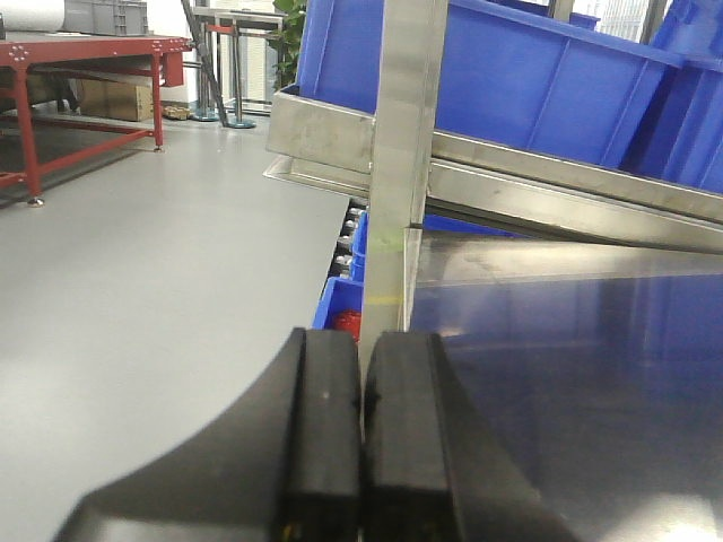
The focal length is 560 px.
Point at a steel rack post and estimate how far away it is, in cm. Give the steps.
Location: (401, 169)
Opposite edges: (371, 185), (426, 191)
Size in pixels = sqrt((426 - 371)^2 + (191 - 185)^2) = 55 px
Physical size: about 6.2 cm
Depth = focal length * physical size / size in pixels = 560 * 6.2 / 55 = 63.1 cm
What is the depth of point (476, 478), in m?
0.072
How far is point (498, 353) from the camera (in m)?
0.385
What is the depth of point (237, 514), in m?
0.060
